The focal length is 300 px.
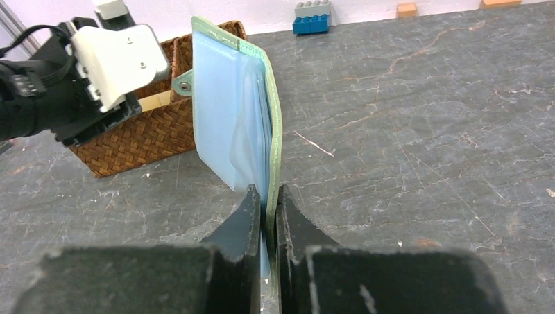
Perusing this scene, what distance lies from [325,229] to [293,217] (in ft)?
0.655

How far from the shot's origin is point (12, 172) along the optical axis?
1.512 ft

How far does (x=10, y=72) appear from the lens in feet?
0.712

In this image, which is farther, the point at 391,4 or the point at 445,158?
the point at 391,4

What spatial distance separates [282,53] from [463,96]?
297mm

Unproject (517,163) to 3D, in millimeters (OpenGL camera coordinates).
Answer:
(235, -7, -295)

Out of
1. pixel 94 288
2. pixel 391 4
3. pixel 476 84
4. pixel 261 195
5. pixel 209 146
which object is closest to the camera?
pixel 94 288

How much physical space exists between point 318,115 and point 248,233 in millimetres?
331

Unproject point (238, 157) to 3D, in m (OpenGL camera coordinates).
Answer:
(-0.024, 0.000, -0.187)

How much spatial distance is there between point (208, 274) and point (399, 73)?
455mm

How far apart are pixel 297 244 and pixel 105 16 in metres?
0.230

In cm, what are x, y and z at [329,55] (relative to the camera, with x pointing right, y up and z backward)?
(8.7, 16.7, -49.6)

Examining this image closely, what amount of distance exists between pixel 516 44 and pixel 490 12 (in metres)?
0.104

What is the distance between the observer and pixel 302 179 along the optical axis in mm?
336

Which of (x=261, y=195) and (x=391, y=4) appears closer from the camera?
(x=261, y=195)

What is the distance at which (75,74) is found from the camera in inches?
9.64

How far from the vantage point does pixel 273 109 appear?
0.118 meters

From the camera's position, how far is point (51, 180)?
0.427 meters

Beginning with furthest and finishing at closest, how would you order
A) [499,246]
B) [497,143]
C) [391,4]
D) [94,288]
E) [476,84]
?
[391,4] > [476,84] > [497,143] > [499,246] > [94,288]

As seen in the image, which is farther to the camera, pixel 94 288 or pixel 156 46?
pixel 156 46

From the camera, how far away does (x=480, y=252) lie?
9.73 inches

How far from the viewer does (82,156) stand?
0.377 metres

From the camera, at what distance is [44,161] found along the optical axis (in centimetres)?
46.4
